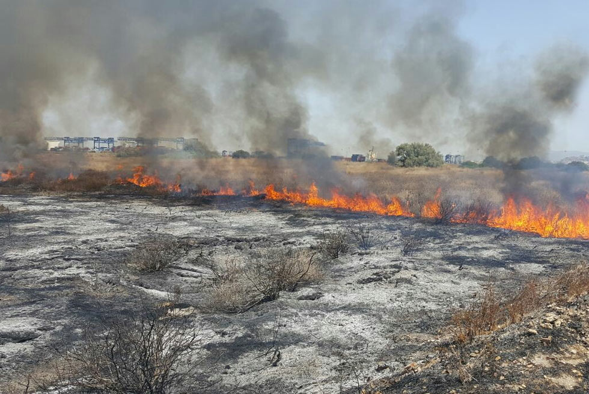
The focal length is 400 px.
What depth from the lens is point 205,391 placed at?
4.29m

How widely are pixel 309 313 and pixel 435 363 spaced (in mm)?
2462

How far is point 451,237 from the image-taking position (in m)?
11.7

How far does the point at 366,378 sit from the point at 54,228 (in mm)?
11749

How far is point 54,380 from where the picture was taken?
4.43m

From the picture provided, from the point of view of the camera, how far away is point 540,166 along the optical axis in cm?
2031

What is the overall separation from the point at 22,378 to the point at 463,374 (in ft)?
15.6

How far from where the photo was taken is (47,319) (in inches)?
235

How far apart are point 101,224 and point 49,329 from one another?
8676 mm

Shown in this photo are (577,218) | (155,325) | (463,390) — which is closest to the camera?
(463,390)

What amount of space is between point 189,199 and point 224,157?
1668cm

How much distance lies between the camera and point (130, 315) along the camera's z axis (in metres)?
6.17

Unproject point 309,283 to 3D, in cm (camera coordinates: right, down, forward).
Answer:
(30, 168, 780)

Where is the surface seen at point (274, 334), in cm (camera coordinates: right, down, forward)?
(-28, 192, 558)

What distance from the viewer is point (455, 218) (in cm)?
1466

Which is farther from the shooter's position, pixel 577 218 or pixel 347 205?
pixel 347 205

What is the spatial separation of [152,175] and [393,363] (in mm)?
27373

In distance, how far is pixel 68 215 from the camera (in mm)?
15305

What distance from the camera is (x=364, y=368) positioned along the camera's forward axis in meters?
4.64

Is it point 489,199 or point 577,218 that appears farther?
point 489,199

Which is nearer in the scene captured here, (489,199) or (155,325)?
(155,325)

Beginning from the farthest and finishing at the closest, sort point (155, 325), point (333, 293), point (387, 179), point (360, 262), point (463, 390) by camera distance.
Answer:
1. point (387, 179)
2. point (360, 262)
3. point (333, 293)
4. point (155, 325)
5. point (463, 390)

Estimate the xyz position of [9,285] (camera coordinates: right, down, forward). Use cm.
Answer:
(-528, 164, 742)
